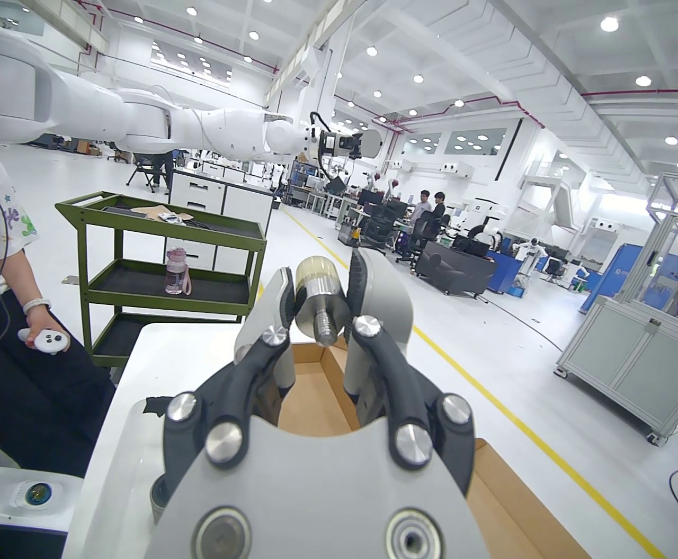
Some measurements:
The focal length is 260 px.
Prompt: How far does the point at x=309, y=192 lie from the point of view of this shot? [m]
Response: about 6.258 m

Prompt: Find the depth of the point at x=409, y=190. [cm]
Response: about 670.6 cm

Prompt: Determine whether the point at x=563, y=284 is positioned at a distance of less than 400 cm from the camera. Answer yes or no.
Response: no

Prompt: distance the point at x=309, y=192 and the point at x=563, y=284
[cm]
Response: about 650.5 cm

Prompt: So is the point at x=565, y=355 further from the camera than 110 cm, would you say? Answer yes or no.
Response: yes

